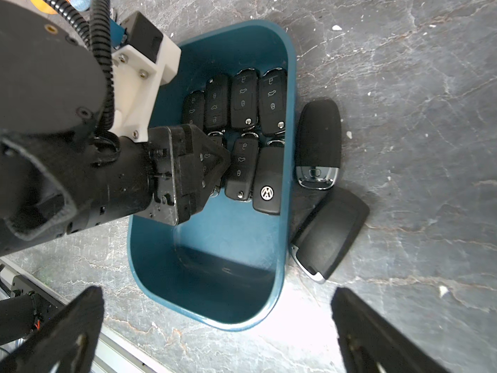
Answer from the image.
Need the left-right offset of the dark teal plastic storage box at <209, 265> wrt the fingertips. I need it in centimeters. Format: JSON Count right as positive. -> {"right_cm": -1.5}
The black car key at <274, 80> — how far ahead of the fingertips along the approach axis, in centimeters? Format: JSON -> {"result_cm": 19.2}
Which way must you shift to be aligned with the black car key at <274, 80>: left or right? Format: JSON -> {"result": "right"}
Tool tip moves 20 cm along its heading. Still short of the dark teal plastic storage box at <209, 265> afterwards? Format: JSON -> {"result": false}
